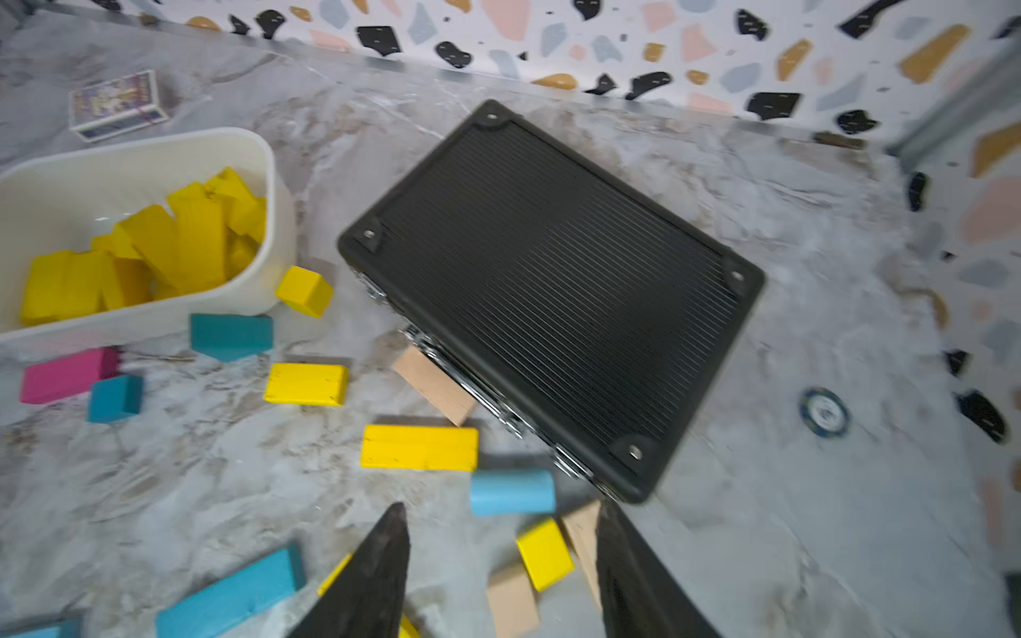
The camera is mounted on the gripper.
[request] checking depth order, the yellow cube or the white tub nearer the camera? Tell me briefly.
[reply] The yellow cube is nearer.
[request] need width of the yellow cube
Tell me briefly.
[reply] 31 mm or so.
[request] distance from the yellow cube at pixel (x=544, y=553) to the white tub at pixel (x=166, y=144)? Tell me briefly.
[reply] My estimate is 450 mm.
